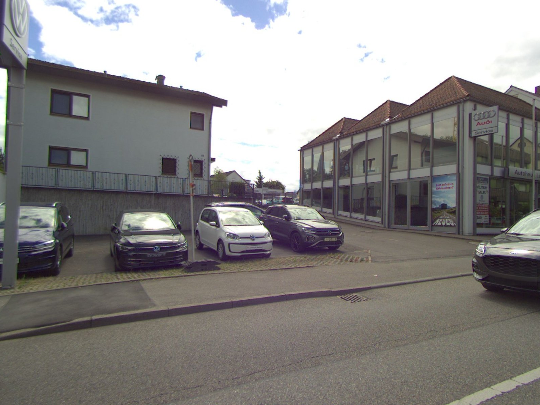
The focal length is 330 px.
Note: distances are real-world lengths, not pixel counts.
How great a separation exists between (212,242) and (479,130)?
45.3 ft

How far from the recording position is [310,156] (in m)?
28.1

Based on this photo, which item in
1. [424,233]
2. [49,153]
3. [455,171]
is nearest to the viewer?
[424,233]

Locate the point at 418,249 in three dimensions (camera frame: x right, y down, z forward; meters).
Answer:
(4.99, 1.52, 11.06)

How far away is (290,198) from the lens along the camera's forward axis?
31.1 m

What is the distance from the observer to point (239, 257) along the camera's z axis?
9.06m

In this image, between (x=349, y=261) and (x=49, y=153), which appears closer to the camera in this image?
(x=349, y=261)

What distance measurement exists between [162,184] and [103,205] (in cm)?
384

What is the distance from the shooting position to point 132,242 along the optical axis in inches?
317

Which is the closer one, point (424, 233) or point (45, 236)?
point (45, 236)

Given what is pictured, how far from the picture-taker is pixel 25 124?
55.4ft

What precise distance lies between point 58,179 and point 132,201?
13.0 ft

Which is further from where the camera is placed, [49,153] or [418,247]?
[49,153]

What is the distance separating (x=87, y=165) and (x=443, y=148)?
1183 inches

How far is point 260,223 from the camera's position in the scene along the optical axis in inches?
403

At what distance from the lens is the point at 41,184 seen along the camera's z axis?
15.4 meters

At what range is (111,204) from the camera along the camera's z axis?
1698 cm

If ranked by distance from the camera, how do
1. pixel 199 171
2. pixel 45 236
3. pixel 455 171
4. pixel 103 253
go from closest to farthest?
pixel 45 236, pixel 103 253, pixel 455 171, pixel 199 171

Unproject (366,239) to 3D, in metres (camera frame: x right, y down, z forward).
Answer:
(3.90, 1.45, 13.34)

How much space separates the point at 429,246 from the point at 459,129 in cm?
756

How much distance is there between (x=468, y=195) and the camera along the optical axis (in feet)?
53.4

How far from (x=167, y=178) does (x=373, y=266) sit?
1504cm

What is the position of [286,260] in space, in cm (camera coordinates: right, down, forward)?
(41, 141, 845)
